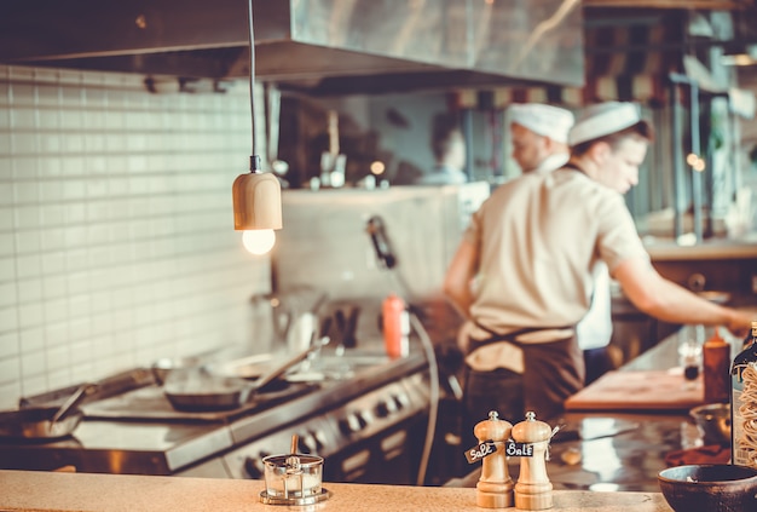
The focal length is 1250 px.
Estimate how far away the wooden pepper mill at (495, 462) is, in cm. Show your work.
Edge pixels: (492, 410), (495, 509)
Real span ≈ 18.6 cm
Span in pixels = sqrt((495 - 492)^2 + (509 - 410)^2) = 99 px
Distance = focal length * real span / span in pixels = 1250 * 18.6 / 99 = 234.8 cm
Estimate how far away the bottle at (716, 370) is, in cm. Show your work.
Edge pixels: (716, 328), (716, 402)
Real span ≈ 22.6 cm
Span in pixels = 402 - 328 = 74 px
Distance = focal length * real span / span in pixels = 1250 * 22.6 / 74 = 381.8 cm
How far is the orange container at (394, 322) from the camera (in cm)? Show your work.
Edge pixels: (394, 295), (398, 357)
Real span ≈ 26.6 cm
Span in pixels = sqrt((398 - 394)^2 + (357 - 295)^2) = 62 px
Distance = focal length * real span / span in pixels = 1250 * 26.6 / 62 = 536.3 cm
